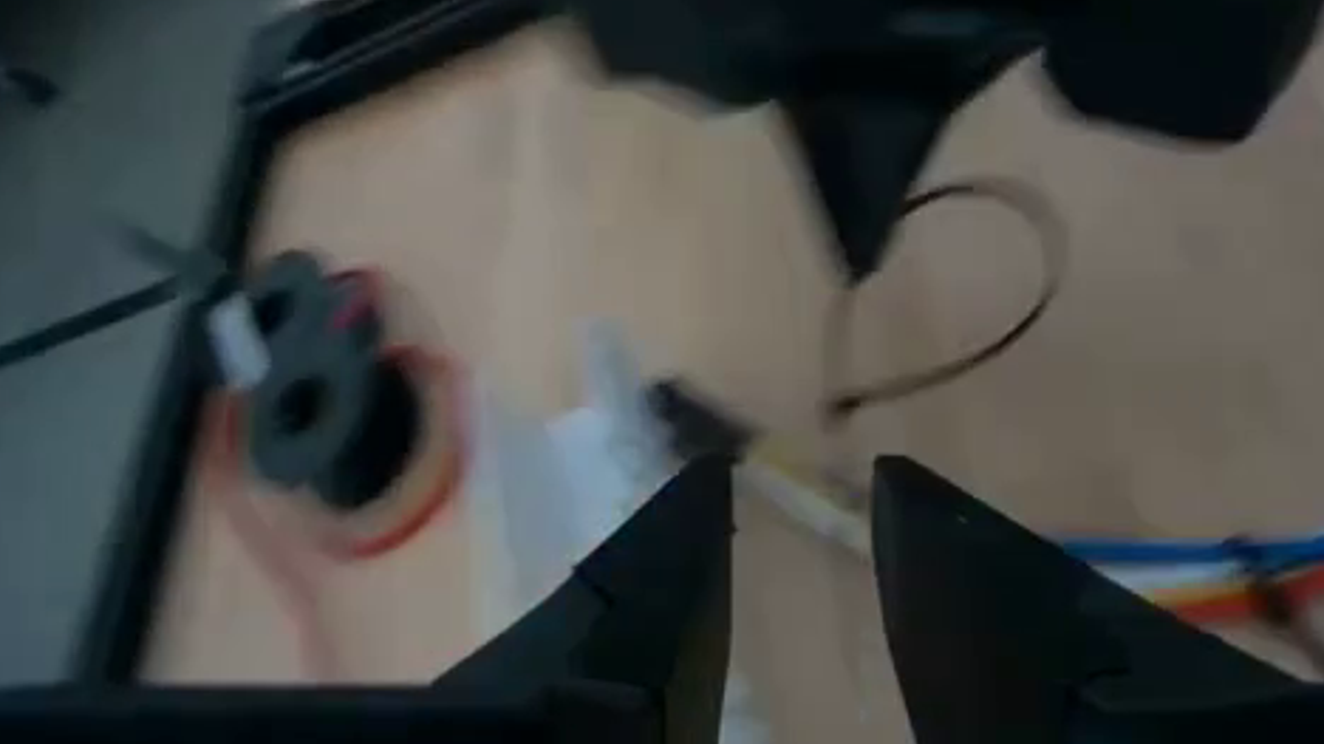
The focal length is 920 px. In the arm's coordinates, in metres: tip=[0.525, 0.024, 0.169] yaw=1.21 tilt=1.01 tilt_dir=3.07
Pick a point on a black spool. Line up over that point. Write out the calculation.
Black spool: pixel (326, 372)
Spot straight below the gripper: (1036, 738)
Offset right in the picture ≈ -0.236 m
Offset up in the picture ≈ 0.143 m
Picture right, in the arm's axes = (cos(yaw), sin(yaw)) = (cos(1.21), sin(1.21)) = (0.353, 0.936)
Picture up, in the arm's axes = (-sin(yaw), cos(yaw)) = (-0.936, 0.353)
Move = offset right * picture right + offset up * picture up = -0.236 * (0.353, 0.936) + 0.143 * (-0.936, 0.353) = (-0.217, -0.170) m
New position = tip + move = (0.525, 0.024) + (-0.217, -0.170) = (0.308, -0.146) m
Length of the move = sqrt((-0.217)^2 + (-0.170)^2) = 0.276 m
Lined up before the move (within 0.02 m)? 0.276 >= 0.02, so no
